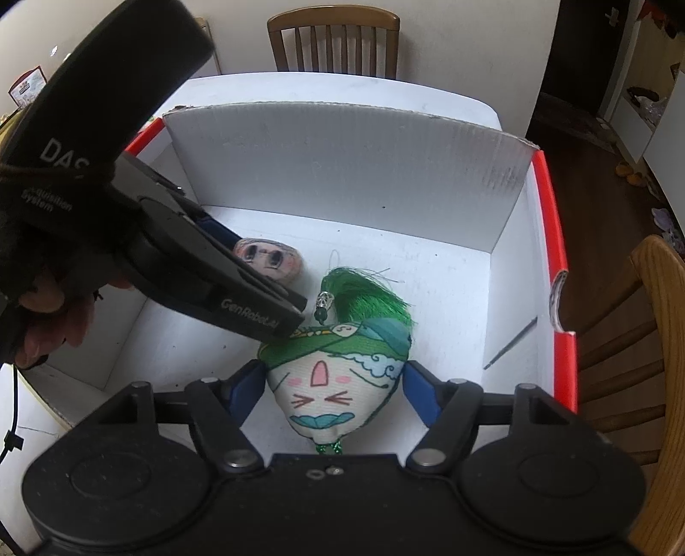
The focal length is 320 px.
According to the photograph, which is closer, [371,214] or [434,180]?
[434,180]

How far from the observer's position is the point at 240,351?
212mm

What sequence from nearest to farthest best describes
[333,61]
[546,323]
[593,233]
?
[546,323] → [333,61] → [593,233]

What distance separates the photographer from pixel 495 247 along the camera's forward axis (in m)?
0.228

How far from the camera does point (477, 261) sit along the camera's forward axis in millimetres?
234

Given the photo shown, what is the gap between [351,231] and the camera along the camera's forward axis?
10.10 inches

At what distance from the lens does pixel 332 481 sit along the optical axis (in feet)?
0.167

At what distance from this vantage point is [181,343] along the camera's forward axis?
0.218 meters

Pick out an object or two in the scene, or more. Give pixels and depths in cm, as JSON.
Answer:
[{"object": "green pouch", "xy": [337, 371], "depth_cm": 12.1}]

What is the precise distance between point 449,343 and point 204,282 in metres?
0.166

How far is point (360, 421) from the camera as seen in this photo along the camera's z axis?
118 millimetres

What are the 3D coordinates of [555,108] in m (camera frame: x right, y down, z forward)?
(1.691, -1.408, 1.704)

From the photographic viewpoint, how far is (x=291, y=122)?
0.625 feet

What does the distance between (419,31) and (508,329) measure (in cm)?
110.0

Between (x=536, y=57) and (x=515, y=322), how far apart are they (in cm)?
113.1

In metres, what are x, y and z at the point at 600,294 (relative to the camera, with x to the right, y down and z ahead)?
(0.384, 0.003, 0.343)

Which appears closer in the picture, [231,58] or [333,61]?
[333,61]

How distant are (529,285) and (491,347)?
0.061 meters
